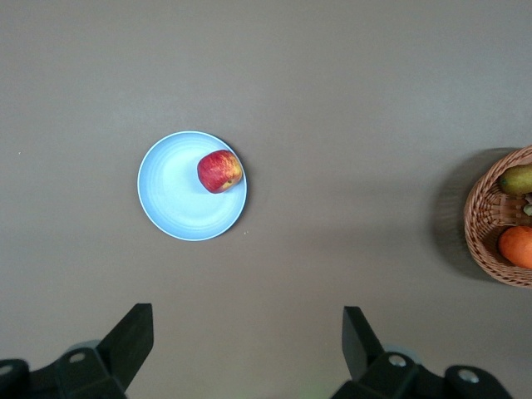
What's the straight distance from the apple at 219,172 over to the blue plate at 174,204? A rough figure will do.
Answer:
around 0.13 metres
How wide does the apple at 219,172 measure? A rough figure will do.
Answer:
around 0.07 metres
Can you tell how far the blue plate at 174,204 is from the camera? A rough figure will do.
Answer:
around 0.60 metres
